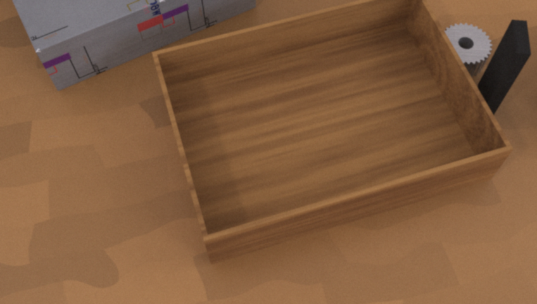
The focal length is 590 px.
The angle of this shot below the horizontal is 62°.
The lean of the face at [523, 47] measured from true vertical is 90°.
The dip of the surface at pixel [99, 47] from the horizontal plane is 90°.
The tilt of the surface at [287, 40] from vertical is 0°.
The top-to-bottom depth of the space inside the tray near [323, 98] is 32 mm.
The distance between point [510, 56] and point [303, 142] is 116 mm.
